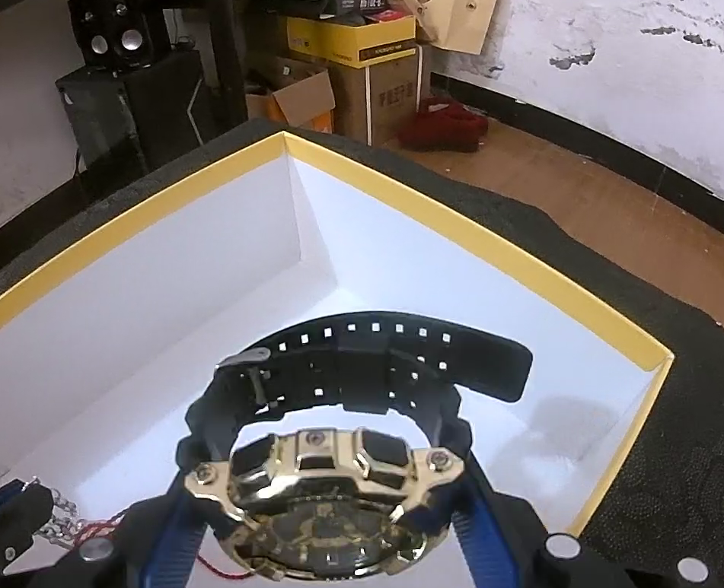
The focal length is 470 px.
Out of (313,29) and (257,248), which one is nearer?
(257,248)

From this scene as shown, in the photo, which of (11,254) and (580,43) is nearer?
(11,254)

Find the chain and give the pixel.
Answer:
(63,521)

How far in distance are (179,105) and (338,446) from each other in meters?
1.00

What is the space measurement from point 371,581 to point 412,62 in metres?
1.31

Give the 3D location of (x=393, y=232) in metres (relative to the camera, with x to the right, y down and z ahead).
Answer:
(0.017, -0.033, 0.247)

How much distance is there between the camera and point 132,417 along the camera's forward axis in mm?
251

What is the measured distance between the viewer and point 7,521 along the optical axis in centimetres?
11.7

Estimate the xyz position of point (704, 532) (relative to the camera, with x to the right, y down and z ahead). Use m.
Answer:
(0.210, 0.134, 0.196)

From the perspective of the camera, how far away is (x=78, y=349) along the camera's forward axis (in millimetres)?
229

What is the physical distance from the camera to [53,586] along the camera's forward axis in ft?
0.17

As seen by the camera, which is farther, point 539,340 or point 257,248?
point 257,248

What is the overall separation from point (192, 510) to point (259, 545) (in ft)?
0.05

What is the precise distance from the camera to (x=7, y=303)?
0.18 m

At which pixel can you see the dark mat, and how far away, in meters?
(710, 452), 0.232 meters

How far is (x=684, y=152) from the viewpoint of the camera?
1.11 meters

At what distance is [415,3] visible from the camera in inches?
48.72

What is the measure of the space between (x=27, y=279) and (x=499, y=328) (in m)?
0.23

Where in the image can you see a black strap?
(365, 360)

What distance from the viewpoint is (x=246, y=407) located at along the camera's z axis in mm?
121
